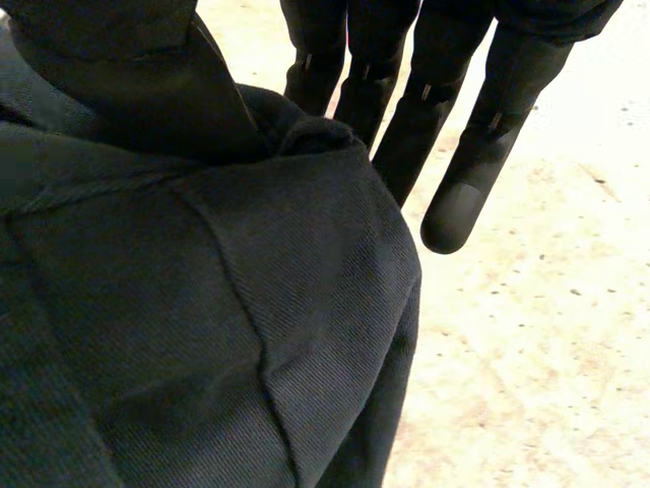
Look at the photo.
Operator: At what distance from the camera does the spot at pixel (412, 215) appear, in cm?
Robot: 55.2
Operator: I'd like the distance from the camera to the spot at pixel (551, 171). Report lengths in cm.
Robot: 52.3
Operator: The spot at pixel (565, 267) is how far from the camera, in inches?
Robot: 19.9
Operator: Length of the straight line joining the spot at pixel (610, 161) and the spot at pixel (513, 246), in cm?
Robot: 16.5
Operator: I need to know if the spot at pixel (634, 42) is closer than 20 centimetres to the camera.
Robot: Nope
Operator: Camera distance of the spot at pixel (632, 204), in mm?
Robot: 499
